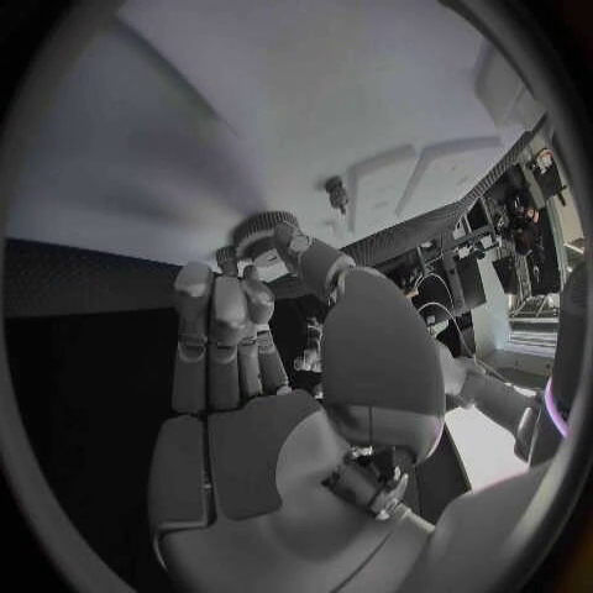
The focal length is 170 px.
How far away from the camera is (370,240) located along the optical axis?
28.3 cm

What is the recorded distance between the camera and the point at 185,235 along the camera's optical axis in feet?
0.341

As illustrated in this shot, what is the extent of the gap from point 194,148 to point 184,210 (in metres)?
0.038

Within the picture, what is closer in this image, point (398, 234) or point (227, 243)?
point (227, 243)

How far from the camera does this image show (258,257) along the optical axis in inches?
5.21

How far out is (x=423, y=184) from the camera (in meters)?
0.125

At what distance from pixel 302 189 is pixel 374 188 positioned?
6.2 cm

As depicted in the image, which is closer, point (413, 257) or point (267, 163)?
point (267, 163)

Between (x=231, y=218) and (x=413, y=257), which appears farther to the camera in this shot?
(x=413, y=257)

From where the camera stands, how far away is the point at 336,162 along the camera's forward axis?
0.296 feet

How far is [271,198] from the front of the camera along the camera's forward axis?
4.17 inches

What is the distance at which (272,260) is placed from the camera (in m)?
0.149

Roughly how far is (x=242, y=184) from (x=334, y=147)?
0.182ft

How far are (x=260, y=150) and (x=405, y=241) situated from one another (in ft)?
1.489

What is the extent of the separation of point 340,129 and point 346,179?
0.140ft

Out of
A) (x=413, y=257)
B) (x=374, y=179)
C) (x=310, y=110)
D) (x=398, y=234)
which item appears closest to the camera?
(x=310, y=110)

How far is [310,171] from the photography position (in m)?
0.093

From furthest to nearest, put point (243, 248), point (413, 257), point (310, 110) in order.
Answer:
point (413, 257) → point (243, 248) → point (310, 110)

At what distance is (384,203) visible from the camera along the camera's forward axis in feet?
0.476

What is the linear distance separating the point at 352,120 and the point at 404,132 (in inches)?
1.64

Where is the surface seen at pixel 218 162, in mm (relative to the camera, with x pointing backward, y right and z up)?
(-66, -36, 52)

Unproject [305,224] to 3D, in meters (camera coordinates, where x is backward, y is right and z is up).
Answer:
(-0.154, 0.014, 0.055)

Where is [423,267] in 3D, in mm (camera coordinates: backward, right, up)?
(-913, 890, 155)
